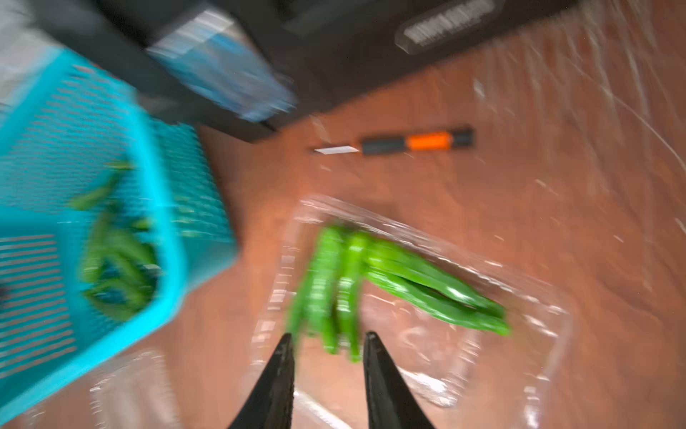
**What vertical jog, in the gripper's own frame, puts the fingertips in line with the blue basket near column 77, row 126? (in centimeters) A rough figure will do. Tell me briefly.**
It's 5 centimeters up.

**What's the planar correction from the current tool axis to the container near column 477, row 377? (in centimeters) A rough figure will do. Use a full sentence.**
The gripper should go 11 centimeters to the right and 10 centimeters down.

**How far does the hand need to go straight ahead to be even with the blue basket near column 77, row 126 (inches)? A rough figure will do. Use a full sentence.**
Along the tool axis, the blue basket near column 77, row 126 sits beyond the tool tip by 8 inches.

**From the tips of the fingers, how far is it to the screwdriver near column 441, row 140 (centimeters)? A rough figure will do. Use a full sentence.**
Right now, the screwdriver near column 441, row 140 is 17 centimeters from the gripper tips.

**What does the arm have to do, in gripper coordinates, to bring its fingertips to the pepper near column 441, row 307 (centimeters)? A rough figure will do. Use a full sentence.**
Go 8 centimeters to the right, 5 centimeters down and 7 centimeters forward.

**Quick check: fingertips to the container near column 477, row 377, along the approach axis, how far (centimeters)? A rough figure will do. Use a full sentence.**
The container near column 477, row 377 lies ahead of the gripper tips, along the gripper axis, by 5 centimeters.

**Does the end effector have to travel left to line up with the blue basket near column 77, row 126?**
yep

